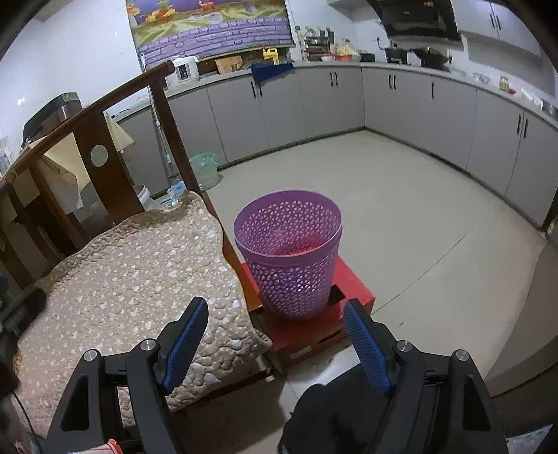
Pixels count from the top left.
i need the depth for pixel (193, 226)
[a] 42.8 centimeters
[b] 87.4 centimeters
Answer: [a] 42.8 centimeters
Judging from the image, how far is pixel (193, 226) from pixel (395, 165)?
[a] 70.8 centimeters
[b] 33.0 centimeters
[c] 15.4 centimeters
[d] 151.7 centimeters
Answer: [d] 151.7 centimeters
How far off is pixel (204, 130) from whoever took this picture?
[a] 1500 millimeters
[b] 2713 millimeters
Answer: [a] 1500 millimeters
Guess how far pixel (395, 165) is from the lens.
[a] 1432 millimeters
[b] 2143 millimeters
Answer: [a] 1432 millimeters
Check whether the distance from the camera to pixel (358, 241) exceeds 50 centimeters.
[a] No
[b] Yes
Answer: [b] Yes
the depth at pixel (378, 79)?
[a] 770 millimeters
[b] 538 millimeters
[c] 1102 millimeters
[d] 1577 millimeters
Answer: [d] 1577 millimeters
